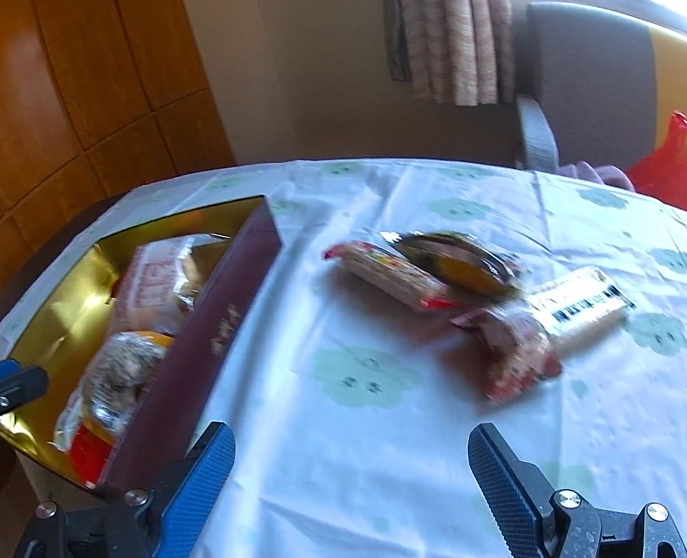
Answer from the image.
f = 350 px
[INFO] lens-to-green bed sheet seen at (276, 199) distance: Not in the image
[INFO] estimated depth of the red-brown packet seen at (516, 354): 0.17 metres
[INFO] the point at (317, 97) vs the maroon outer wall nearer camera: The maroon outer wall
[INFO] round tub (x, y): Not in view
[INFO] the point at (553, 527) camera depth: 0.05 metres
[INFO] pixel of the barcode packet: (579, 298)
